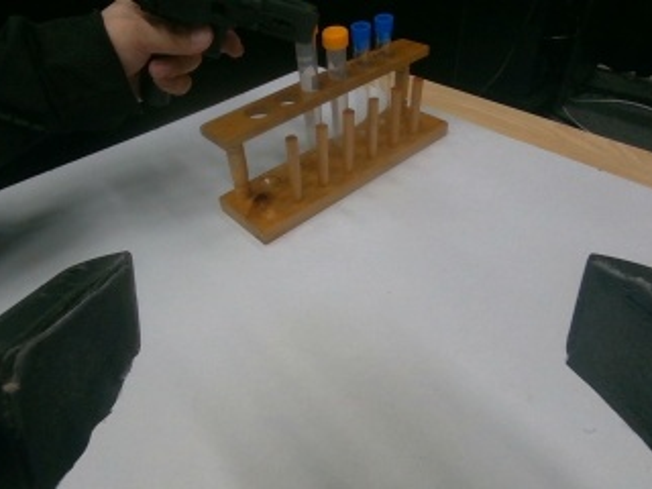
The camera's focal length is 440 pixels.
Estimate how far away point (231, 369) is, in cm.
27.8
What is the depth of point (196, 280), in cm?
33.6
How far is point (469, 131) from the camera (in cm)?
46.7
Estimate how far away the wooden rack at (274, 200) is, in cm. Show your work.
Real span ≈ 9.3 cm
Opposite edges: (309, 92), (352, 191)
Span in pixels = √((352 - 309)² + (191 - 92)²) = 108 px
Depth = focal length · real span / span in pixels = 440 · 9.3 / 108 = 37.9 cm
